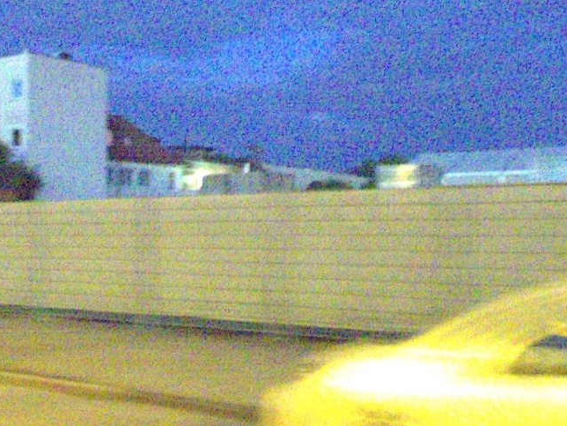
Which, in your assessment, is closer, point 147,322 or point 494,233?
point 494,233

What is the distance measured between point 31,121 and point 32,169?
10.9 feet

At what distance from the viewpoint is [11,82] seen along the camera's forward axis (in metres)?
59.8

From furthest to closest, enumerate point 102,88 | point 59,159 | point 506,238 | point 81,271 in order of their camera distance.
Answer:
point 102,88, point 59,159, point 81,271, point 506,238

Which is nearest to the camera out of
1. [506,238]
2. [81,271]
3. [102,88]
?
[506,238]

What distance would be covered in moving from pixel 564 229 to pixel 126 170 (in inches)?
2484

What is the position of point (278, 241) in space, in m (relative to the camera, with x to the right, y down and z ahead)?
(-0.11, 0.40, 13.00)

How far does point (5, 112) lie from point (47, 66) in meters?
4.35

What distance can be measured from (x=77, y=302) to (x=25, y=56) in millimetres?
47690

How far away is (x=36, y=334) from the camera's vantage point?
521 inches

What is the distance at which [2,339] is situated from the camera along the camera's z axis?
41.7ft

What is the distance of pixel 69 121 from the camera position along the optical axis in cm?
6225

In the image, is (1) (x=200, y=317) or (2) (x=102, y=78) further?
(2) (x=102, y=78)

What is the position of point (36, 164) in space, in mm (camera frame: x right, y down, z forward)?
(-17128, -3293, 59306)

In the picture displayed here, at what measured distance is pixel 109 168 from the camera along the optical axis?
70180 mm

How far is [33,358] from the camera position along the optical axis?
10745 millimetres

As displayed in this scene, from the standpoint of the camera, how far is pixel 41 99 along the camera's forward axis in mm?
59936

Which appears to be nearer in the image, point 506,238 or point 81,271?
point 506,238

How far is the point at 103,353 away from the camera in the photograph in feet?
37.5

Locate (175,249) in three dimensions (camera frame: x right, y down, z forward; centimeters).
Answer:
(-173, 57, 1395)

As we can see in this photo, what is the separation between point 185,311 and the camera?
13.9 m

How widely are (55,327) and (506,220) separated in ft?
24.6

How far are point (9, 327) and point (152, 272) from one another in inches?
106
